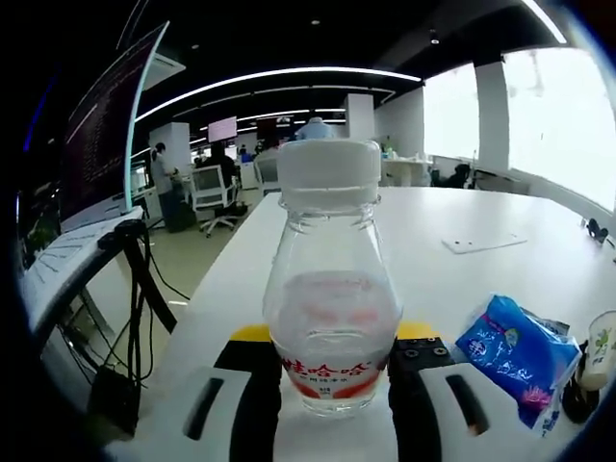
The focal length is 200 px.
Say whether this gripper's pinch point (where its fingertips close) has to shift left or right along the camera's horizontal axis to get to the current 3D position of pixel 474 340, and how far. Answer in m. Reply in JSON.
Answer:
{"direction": "right", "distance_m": 0.141}

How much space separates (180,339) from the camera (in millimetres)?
172

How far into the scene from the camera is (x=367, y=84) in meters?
4.03

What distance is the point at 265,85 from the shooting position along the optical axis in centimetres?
372.2

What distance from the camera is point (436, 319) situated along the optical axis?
0.20m

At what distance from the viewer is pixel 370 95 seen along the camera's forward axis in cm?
461.8

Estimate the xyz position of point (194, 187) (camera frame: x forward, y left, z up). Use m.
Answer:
(2.166, 1.696, 0.637)

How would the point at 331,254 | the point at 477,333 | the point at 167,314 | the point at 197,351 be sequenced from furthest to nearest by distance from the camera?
1. the point at 167,314
2. the point at 197,351
3. the point at 477,333
4. the point at 331,254

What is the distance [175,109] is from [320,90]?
13.101 feet

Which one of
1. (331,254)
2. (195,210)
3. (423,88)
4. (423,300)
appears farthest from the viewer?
(423,88)

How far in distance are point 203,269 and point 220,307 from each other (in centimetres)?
191.0

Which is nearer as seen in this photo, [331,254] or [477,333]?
[331,254]

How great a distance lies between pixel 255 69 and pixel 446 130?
3.81 metres

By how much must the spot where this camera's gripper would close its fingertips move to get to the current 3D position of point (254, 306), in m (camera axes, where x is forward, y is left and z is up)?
(0.111, 0.089, -0.038)

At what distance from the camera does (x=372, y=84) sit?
4.01 metres

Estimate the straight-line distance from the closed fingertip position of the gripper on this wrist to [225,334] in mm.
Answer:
143

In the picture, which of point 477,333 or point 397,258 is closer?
point 477,333

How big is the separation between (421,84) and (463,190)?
13.719ft

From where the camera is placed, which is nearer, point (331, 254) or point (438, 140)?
point (331, 254)

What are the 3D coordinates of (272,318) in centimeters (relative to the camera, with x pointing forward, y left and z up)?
(7.0, 2.0, -3.0)

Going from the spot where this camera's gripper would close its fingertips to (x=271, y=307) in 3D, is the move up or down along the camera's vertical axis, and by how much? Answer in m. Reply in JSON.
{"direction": "up", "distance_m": 0.024}

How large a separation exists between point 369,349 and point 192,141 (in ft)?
22.17

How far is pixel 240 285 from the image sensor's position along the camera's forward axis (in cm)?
27.4

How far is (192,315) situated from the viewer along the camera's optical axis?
0.21m

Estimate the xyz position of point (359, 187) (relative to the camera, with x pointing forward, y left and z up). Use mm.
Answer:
(59, -10, 15)

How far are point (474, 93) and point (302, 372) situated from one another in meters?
3.82

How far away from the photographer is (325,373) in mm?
66
